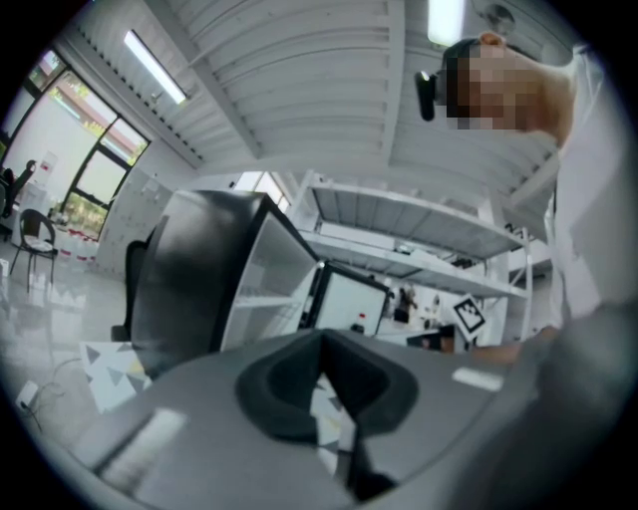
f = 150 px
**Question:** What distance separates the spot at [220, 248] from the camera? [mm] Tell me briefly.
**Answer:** The spot at [220, 248] sits about 200mm away.

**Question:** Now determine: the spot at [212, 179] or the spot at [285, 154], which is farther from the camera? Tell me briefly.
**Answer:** The spot at [212, 179] is farther.

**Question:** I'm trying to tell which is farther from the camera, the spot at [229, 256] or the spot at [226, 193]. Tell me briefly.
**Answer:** My answer is the spot at [226, 193].

